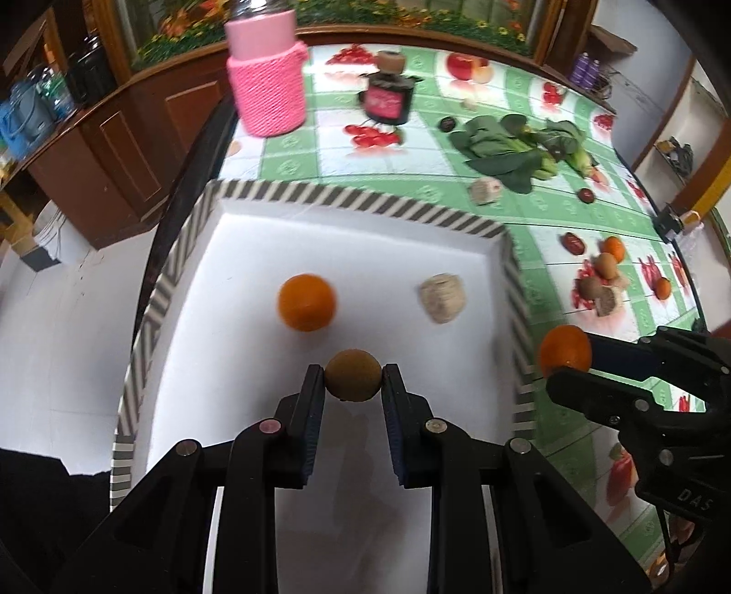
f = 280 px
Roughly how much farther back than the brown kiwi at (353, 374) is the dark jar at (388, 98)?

Looks like 6 inches.

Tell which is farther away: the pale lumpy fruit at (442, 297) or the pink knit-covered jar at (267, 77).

The pink knit-covered jar, I'd say.

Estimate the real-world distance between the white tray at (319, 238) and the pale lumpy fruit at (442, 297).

It's about 4 inches.

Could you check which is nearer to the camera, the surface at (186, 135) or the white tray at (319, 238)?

Closer: the white tray at (319, 238)

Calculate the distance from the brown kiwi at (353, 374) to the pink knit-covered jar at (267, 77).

Around 11 inches.

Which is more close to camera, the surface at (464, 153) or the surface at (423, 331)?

The surface at (423, 331) is in front.

